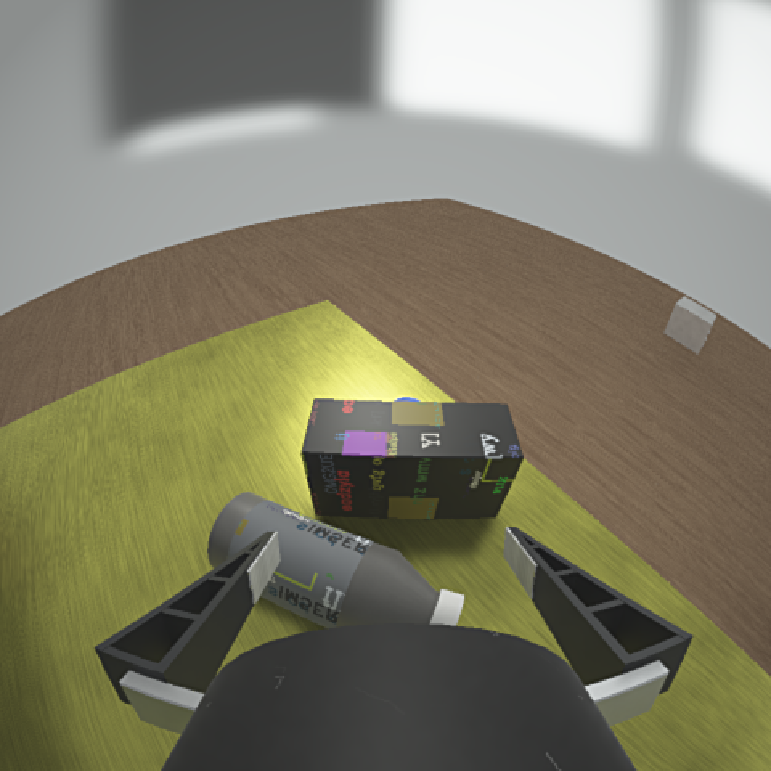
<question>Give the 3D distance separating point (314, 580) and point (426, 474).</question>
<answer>92 millimeters</answer>
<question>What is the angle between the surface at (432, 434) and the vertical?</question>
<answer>90°</answer>
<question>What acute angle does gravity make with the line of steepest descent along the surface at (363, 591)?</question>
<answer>71°</answer>
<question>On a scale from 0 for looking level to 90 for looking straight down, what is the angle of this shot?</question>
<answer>39°</answer>
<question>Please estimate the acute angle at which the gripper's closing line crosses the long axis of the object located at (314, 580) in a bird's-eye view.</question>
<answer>21°</answer>
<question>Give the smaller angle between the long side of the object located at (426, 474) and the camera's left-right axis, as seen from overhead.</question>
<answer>1°</answer>
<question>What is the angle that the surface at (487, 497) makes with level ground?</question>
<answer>90°</answer>
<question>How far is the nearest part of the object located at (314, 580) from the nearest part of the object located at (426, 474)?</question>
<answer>19 millimeters</answer>
